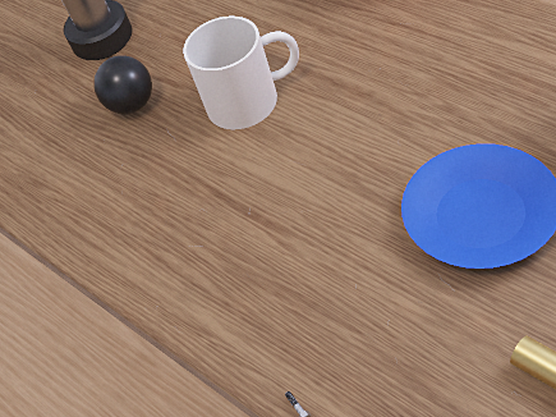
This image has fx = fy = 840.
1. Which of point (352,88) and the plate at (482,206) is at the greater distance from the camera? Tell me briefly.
Point (352,88), I'd say.
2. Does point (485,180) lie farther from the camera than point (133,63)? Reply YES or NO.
NO
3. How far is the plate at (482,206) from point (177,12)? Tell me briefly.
Approximately 19.8 inches.
